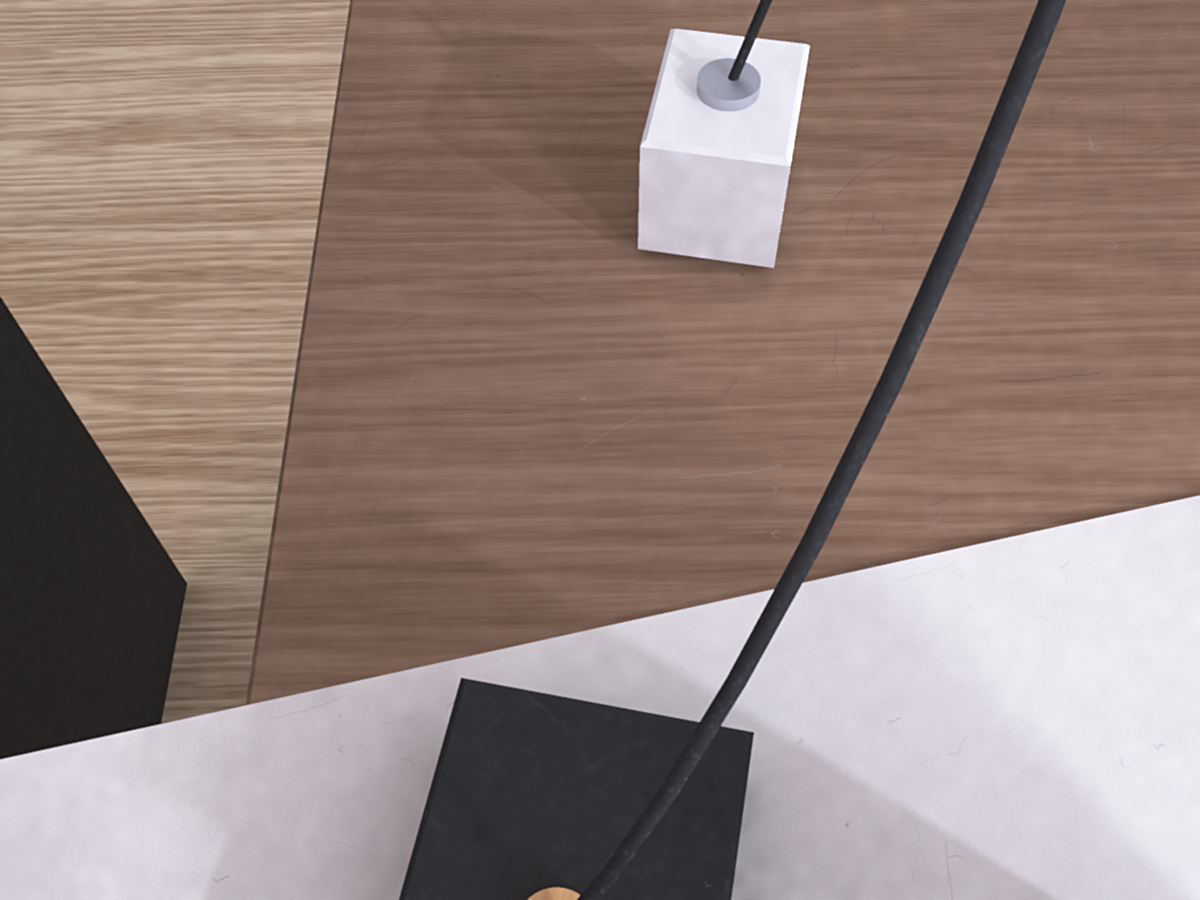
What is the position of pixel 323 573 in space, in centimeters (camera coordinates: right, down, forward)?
(-9.1, 4.1, 40.1)

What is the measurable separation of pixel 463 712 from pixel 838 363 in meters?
0.198

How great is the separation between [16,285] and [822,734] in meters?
1.453

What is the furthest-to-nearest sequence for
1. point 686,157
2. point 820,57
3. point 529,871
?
point 820,57 → point 686,157 → point 529,871

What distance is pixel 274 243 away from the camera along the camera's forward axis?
1572 millimetres

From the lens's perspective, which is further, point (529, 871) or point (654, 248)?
point (654, 248)

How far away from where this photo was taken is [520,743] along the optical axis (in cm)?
32.9

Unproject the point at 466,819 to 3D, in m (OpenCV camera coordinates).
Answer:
(-0.035, 0.097, 0.318)

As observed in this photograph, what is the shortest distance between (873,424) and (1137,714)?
8.67 inches

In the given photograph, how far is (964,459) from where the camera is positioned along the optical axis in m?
0.422

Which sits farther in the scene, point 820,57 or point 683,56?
point 820,57

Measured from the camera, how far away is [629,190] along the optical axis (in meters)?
0.496

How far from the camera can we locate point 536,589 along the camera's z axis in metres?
0.397

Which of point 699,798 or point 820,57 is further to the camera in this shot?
point 820,57

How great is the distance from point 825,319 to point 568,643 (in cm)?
16.3

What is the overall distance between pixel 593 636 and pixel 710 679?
0.129 feet

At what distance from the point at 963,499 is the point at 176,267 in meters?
1.342

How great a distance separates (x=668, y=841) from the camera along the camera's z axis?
0.314m

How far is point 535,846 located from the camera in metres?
0.313

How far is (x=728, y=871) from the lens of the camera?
310 mm

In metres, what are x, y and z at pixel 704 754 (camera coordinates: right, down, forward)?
(0.028, 0.082, 0.326)

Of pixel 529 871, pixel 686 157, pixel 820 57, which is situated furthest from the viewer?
pixel 820 57

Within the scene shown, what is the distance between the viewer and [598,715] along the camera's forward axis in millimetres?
333
